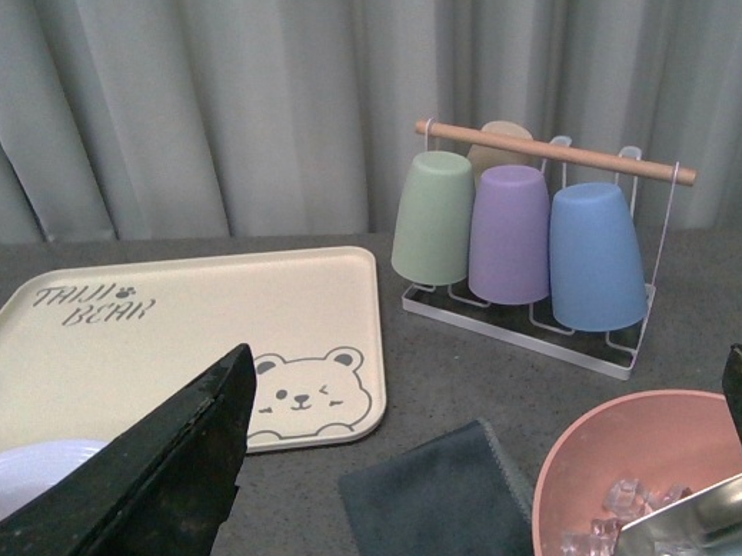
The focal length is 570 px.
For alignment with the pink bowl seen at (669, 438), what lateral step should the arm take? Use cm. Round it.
It's 15 cm to the right.

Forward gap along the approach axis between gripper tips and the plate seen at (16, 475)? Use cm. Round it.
17 cm or so.

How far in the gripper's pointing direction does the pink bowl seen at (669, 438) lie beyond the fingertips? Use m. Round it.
Roughly 0.17 m ahead of the tips.

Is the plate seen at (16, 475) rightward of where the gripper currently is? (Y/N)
N

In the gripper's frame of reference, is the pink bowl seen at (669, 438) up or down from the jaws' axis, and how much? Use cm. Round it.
Move 23 cm down.

